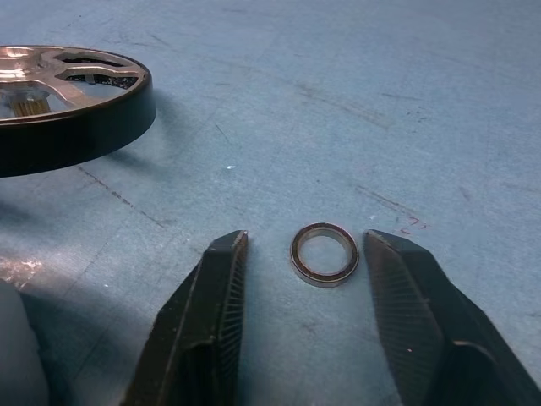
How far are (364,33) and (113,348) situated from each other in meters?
0.209

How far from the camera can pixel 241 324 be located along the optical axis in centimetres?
7.7

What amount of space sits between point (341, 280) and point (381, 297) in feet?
0.079

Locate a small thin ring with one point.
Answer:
[325,255]

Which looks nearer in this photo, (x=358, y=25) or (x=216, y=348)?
(x=216, y=348)

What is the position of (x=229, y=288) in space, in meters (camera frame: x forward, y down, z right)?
(0.071, 0.018, -0.008)

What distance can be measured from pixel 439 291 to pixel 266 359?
0.149 ft

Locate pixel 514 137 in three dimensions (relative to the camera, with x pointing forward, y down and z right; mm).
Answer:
(144, -29, 109)

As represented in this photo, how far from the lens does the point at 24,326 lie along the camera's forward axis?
0.291 feet

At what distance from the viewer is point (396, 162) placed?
5.27 inches

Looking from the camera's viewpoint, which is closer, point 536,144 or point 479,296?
point 479,296

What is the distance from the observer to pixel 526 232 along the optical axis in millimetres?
114

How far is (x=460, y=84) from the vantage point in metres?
0.169

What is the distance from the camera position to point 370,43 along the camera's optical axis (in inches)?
7.69

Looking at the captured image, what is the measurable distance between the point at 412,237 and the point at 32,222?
0.127 meters

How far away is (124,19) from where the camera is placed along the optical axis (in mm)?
217

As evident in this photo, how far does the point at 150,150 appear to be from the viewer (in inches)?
5.36

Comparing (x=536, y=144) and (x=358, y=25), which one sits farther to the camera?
(x=358, y=25)
